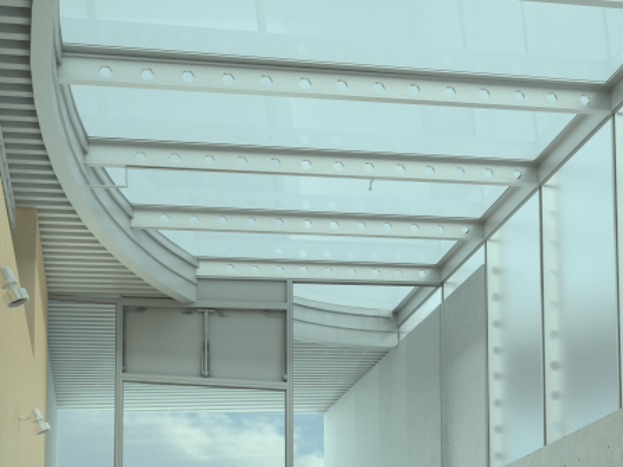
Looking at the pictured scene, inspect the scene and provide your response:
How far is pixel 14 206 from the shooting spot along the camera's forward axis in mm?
11448

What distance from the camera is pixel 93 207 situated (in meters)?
11.6

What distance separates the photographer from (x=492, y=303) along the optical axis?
13237mm

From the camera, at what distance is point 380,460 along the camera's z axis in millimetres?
14373

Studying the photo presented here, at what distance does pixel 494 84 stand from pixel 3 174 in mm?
4033

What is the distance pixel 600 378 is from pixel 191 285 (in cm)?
594

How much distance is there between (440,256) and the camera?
15.0 meters

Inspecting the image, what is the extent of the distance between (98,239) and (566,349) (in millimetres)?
4681

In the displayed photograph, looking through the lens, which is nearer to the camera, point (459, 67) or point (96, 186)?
point (459, 67)

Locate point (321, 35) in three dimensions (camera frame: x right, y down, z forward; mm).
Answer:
(105, -1410, 9663)

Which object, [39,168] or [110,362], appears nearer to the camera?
[39,168]

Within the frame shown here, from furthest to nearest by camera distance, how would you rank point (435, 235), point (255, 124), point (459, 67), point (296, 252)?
point (296, 252) > point (435, 235) > point (255, 124) > point (459, 67)

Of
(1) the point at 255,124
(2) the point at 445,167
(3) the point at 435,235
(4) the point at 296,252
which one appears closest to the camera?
(1) the point at 255,124

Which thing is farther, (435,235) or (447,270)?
(447,270)

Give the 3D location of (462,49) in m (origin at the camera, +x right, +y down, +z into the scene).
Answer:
(1.20, -1.38, 9.92)

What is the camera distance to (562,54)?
10043 mm

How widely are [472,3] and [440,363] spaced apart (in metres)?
6.53

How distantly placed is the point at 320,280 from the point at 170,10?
618cm

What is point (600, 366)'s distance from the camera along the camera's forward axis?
10.2 metres

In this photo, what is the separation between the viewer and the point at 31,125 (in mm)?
9876

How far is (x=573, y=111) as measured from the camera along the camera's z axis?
10509mm

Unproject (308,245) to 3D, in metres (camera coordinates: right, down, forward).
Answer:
(-0.03, 0.16, 14.44)

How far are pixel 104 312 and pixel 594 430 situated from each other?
21.5ft
